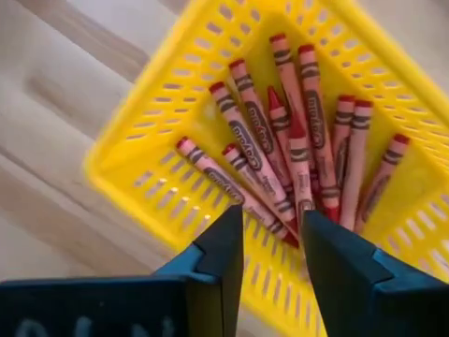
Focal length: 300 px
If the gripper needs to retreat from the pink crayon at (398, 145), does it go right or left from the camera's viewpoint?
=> Left
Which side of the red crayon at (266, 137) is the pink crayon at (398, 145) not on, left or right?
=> Left
